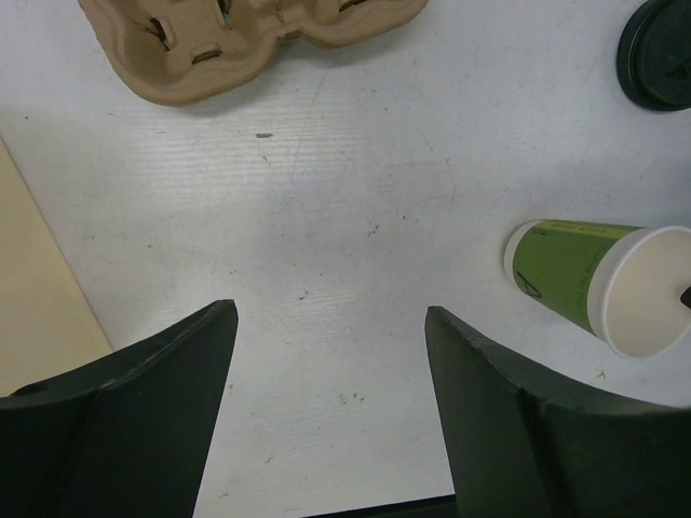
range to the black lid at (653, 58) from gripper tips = 34.4 centimetres
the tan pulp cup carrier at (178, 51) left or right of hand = left
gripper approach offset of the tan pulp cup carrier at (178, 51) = 21.2 centimetres
